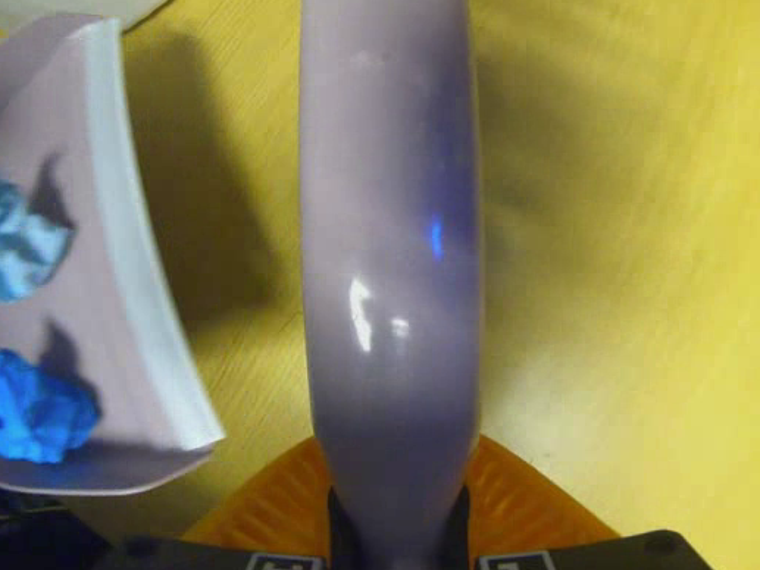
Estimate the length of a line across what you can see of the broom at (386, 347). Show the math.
Real span ≈ 3.6 cm
Opposite edges: (307, 350), (479, 345)
Span in pixels = √((479 - 307)² + (350 - 345)²) = 172 px
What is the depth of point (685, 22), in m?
0.178
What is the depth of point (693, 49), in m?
0.179
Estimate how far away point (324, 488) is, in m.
0.099
